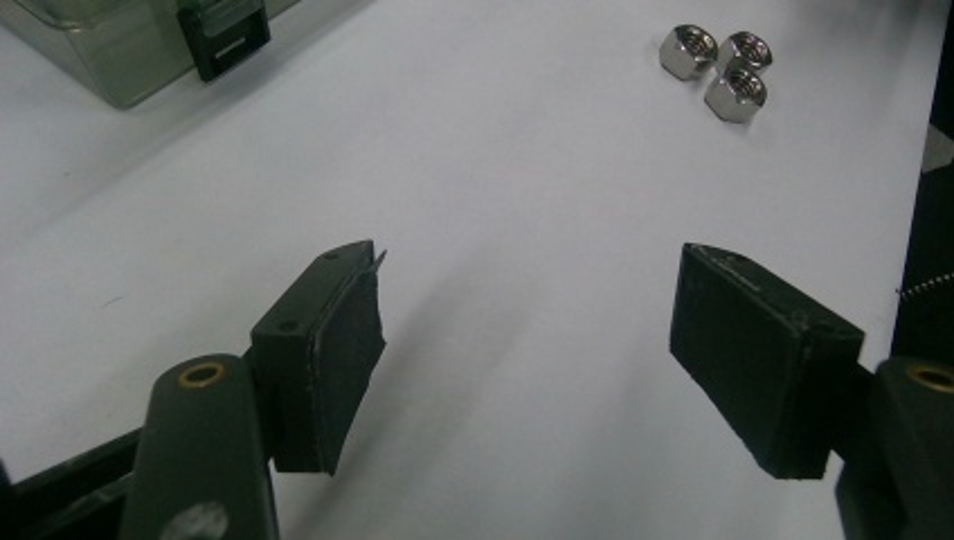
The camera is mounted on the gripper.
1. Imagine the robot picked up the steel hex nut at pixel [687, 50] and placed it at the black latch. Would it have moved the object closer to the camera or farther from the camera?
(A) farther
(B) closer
(B)
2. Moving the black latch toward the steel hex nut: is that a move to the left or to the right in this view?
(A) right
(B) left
(A)
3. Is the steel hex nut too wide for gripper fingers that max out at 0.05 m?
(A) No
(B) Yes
(A)
